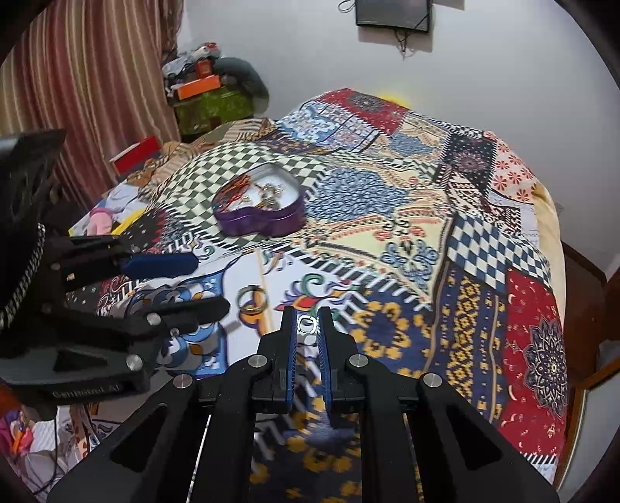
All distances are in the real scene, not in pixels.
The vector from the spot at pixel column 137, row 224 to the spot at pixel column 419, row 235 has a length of 0.333 meters.
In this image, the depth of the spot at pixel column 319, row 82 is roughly 1.213 meters.
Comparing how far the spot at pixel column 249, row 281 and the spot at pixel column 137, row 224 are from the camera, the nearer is the spot at pixel column 249, row 281.
